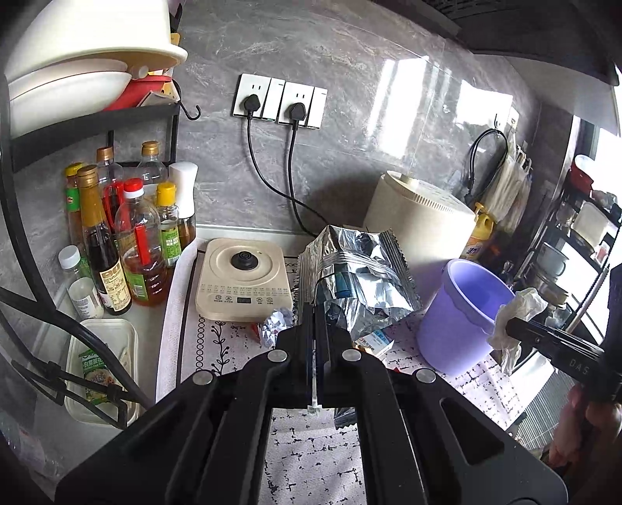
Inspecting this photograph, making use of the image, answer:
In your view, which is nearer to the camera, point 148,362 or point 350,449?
point 350,449

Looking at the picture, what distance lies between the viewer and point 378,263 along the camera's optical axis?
141mm

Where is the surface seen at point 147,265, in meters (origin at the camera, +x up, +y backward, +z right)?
(-0.026, -0.313, -0.257)

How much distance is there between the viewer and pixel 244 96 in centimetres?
37.4

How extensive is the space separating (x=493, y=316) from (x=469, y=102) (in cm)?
55.8

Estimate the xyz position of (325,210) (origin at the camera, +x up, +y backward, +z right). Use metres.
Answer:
(0.093, -0.567, 0.035)

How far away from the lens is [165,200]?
1.133 feet

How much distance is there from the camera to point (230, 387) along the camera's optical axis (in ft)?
0.226

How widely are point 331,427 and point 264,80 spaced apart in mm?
584

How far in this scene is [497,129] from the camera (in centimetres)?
51.6

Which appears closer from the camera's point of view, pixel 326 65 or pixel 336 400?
pixel 336 400

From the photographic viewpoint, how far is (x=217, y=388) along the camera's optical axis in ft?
0.213

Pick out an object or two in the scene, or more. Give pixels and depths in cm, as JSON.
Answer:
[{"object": "glossy grey wall", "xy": [388, 97], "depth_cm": 43.4}]

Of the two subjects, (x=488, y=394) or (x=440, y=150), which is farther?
(x=440, y=150)

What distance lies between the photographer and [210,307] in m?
0.358

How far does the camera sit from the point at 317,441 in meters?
0.239

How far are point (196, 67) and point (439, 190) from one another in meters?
0.573

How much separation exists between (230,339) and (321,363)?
0.316 metres
